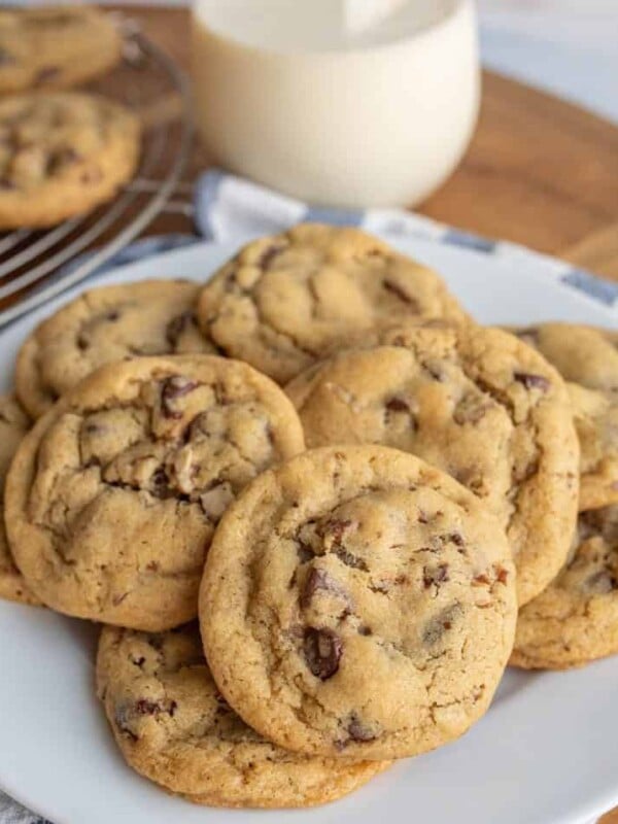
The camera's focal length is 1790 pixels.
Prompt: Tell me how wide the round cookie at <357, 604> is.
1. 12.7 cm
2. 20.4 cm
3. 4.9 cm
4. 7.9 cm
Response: 4

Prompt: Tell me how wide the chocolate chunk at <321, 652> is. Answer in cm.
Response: 0.9 cm

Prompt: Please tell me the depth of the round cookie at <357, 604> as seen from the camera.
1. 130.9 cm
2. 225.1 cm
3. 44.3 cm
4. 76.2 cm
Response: 3

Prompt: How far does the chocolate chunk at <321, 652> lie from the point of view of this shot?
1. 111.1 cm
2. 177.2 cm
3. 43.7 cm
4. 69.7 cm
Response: 3

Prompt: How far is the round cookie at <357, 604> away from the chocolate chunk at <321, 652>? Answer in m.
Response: 0.016 m

